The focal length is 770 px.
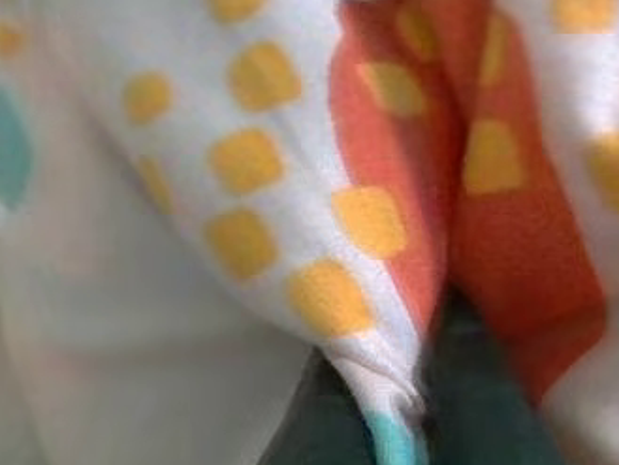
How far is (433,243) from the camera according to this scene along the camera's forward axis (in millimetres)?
91

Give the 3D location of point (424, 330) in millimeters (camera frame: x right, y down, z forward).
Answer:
(13, 11, 86)

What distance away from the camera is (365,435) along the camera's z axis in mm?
73

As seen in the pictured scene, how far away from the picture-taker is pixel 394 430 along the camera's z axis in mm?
74

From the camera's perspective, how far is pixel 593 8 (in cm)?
7.9

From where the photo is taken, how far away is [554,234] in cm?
8.9

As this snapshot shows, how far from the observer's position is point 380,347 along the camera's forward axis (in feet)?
0.27

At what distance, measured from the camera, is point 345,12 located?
0.318 feet

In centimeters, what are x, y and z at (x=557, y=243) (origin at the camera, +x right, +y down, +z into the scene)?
(2.9, 0.1, 9.0)

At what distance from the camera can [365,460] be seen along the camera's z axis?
0.233 feet

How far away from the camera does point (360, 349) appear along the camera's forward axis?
0.08 meters

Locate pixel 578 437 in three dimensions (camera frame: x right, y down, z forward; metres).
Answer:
(0.032, 0.024, 0.091)
